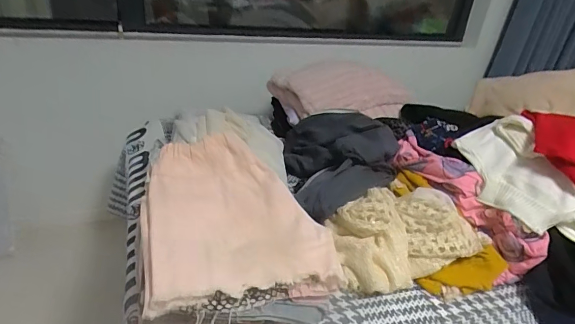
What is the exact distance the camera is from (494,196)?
2.663 ft

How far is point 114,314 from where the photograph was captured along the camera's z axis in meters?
1.465

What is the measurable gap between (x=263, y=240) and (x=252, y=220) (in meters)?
0.050

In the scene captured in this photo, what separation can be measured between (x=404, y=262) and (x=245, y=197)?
1.006ft

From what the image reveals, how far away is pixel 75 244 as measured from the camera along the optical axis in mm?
1423

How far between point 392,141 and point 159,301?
25.36 inches

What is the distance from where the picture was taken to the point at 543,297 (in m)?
0.733

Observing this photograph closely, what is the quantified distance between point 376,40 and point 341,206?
3.081 ft

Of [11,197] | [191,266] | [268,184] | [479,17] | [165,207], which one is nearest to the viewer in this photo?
[191,266]

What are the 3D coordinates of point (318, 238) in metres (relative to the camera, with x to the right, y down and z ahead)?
(0.048, 0.117, 0.605)

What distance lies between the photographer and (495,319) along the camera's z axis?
67.8 centimetres

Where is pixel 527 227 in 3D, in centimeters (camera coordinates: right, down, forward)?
(44.7, 12.2, 72.8)

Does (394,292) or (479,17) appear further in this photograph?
(479,17)

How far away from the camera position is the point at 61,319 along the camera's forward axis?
1.421 m

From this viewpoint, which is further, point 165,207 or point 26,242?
point 26,242

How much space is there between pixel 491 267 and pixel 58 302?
4.681ft

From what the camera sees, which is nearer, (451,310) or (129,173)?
(451,310)

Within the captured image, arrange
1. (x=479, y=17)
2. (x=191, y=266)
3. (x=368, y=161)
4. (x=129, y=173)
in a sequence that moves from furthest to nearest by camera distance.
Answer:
1. (x=479, y=17)
2. (x=129, y=173)
3. (x=368, y=161)
4. (x=191, y=266)

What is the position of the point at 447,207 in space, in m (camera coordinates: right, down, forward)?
(0.297, 0.084, 0.730)

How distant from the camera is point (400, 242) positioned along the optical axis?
2.336ft

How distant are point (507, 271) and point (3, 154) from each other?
1.527 metres

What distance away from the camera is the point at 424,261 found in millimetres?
722

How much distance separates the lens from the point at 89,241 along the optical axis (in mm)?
1432
